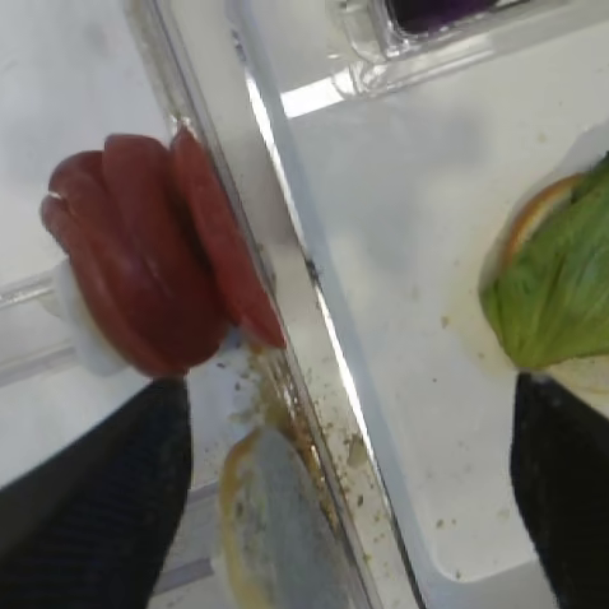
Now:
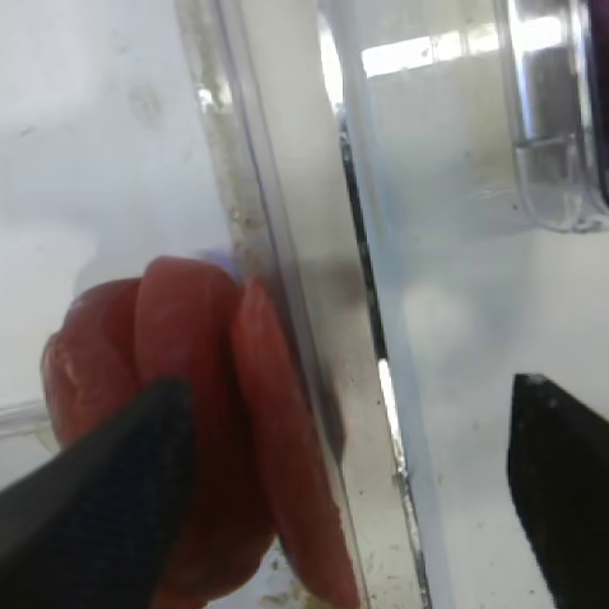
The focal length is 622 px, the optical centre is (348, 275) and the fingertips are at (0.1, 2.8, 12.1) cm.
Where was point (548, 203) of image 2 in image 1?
[367, 37]
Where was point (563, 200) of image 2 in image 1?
[378, 35]
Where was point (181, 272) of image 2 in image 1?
[129, 143]
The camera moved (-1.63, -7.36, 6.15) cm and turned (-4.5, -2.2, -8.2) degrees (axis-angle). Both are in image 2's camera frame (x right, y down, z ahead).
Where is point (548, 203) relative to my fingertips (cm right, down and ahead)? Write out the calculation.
Match in image 1: (367, 37)
Lens distortion: small
Corrected for the turn = (367, 37) rotated by (4.5, 2.2, 8.2) degrees = (431, -14)
Disparity in y = -14 − 203 = -217 px
Pixels from centre = -14 − 275 = -289 px
Depth = (focal length × move down − pixels from centre × move ahead) ÷ disparity = (622 × (-7.36) − (-289) × 6.15) ÷ (-217) = (-4577.92 − (-1777.35)) ÷ (-217) = -2800.57 ÷ (-217) = 12.9 cm
Right of the camera = (x − centre x) × depth ÷ focal length = (548 − 348) × 12.9 ÷ 622 = 4.1 cm
Down from the camera = (y − centre y) × depth ÷ focal length = (203 − 275) × 12.9 ÷ 622 = -1.5 cm
Offset = (right, down, depth) − fingertips = (4.1, -1.5, 12.9) − (0.1, 2.8, 12.1) = (4.0, -4.3, 0.8) cm
Between the fingers? no
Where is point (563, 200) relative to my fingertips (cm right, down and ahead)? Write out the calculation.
Match in image 1: (378, 35)
Lens distortion: small
Corrected for the turn = (378, 35) rotated by (4.5, 2.2, 8.2) degrees = (442, -15)
Disparity in y = -15 − 200 = -215 px
Pixels from centre = -15 − 275 = -290 px
Depth = (focal length × move down − pixels from centre × move ahead) ÷ disparity = (622 × (-7.36) − (-290) × 6.15) ÷ (-215) = (-4577.92 − (-1783.5)) ÷ (-215) = -2794.42 ÷ (-215) = 13.0 cm
Right of the camera = (x − centre x) × depth ÷ focal length = (563 − 348) × 13.0 ÷ 622 = 4.5 cm
Down from the camera = (y − centre y) × depth ÷ focal length = (200 − 275) × 13.0 ÷ 622 = -1.6 cm
Offset = (right, down, depth) − fingertips = (4.5, -1.6, 13.0) − (0.1, 2.8, 12.1) = (4.4, -4.4, 0.9) cm
Between the fingers? no
